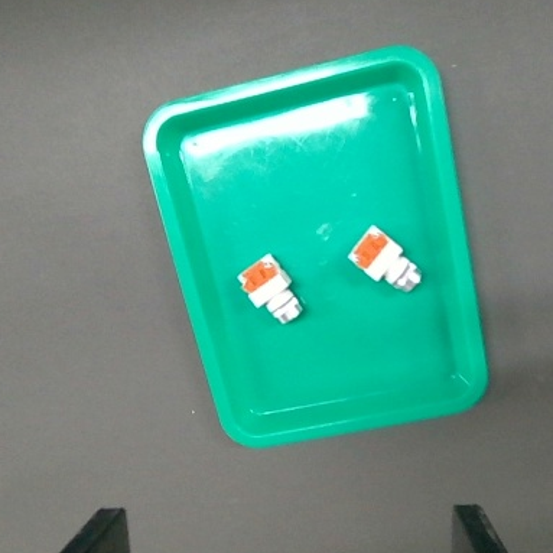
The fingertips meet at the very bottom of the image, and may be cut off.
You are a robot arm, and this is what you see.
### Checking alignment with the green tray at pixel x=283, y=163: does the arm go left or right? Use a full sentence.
Relative to my fingers, the green tray at pixel x=283, y=163 is on my left.

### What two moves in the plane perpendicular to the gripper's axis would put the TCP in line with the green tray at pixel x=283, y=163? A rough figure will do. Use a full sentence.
The sideways and vertical offset from the gripper's axis to the green tray at pixel x=283, y=163 is 3 centimeters left and 19 centimeters up.

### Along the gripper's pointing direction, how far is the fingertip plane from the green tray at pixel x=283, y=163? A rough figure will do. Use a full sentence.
Only counting the approach direction, the green tray at pixel x=283, y=163 is forward of the fingertip plane by 37 centimeters.

